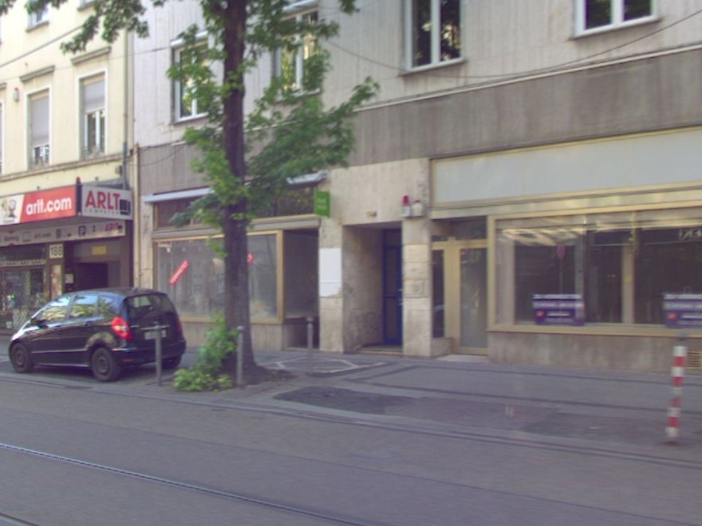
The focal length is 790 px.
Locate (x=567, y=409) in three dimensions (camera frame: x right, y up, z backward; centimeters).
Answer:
(272, -183, -1067)

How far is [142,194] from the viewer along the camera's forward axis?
19911 millimetres

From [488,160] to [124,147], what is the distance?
10.0 m

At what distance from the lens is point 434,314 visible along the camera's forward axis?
15445mm

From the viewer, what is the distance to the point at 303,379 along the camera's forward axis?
12879 mm

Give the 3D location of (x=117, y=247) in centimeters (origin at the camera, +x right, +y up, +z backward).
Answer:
(-636, 40, -2088)

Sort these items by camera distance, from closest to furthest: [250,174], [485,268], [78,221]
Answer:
[250,174] → [485,268] → [78,221]

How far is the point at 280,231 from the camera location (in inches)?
686

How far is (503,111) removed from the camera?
1469cm

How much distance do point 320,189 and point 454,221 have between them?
3077mm

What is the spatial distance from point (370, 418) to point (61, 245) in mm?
14321

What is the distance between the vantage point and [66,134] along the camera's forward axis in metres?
21.8

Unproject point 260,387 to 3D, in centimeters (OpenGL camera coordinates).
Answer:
(-140, -186, -1207)

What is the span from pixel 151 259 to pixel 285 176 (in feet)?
29.6

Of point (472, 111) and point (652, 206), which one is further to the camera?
point (472, 111)

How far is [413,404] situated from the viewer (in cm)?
1114

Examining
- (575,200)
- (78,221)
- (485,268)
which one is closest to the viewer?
(575,200)

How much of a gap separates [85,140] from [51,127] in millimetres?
1388

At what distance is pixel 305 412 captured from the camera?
10.5m

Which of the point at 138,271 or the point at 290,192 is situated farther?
the point at 138,271

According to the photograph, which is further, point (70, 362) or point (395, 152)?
point (395, 152)

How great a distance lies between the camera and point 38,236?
878 inches

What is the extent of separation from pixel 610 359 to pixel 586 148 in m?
3.41
